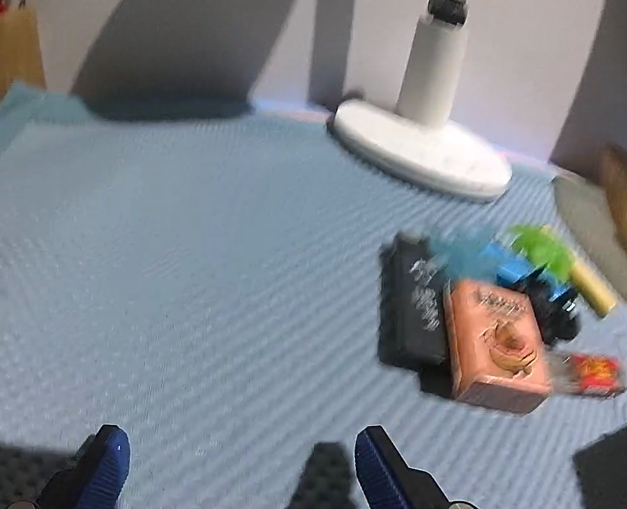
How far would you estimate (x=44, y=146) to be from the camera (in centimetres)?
24.0

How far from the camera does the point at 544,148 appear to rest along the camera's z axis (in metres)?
0.44

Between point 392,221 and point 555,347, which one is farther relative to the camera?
point 392,221

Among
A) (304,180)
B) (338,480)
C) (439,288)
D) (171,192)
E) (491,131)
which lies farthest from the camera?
(491,131)

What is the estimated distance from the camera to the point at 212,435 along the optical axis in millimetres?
115

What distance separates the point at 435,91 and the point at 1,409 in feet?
1.20

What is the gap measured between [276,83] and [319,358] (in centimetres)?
31.7

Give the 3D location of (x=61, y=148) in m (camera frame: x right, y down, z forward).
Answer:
(-0.174, -0.085, 0.239)

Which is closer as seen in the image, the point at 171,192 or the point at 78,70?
the point at 171,192

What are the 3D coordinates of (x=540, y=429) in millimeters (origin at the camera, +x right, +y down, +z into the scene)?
(103, 69, 142)

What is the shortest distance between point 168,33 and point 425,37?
0.23m

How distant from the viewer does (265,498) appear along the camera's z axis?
0.10 m

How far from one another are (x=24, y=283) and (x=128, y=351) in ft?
0.22

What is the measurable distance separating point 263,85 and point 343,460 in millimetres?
359

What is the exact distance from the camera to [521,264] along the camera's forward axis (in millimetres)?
208

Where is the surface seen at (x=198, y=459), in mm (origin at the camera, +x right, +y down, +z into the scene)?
(-35, 63, 108)

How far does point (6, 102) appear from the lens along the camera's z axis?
24.9 cm

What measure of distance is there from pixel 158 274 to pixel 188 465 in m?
0.09

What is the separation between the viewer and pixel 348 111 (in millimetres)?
328

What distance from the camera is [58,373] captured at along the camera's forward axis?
117mm

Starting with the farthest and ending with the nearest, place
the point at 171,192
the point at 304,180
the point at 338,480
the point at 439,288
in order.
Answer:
the point at 304,180
the point at 171,192
the point at 439,288
the point at 338,480

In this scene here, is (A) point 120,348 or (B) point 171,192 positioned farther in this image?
(B) point 171,192

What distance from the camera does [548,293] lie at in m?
0.19
